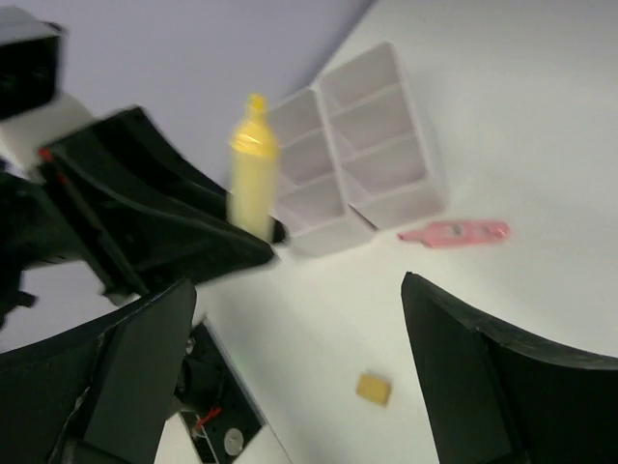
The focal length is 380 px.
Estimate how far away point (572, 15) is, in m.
0.44
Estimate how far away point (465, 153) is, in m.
0.44
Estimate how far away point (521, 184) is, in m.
0.39
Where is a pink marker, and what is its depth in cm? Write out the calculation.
Location: (440, 234)
Edges: (398, 236), (509, 230)
Size in pixels = sqrt((509 - 398)**2 + (236 - 230)**2) = 111 px
True size ~ 11.5 cm
Depth = focal length * true size / size in pixels = 380 * 11.5 / 111 = 39.4 cm
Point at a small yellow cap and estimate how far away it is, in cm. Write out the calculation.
Location: (254, 137)
Edges: (253, 153), (264, 97)
Size in pixels = sqrt((264 - 253)**2 + (153 - 97)**2) = 57 px
True size ~ 2.5 cm
Depth = focal length * true size / size in pixels = 380 * 2.5 / 57 = 16.7 cm
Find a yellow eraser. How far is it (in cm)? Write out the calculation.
Location: (372, 389)
Edges: (359, 383), (389, 395)
Size in pixels = sqrt((389 - 359)**2 + (395 - 383)**2) = 32 px
True size ~ 3.4 cm
Depth = focal length * true size / size in pixels = 380 * 3.4 / 32 = 40.4 cm
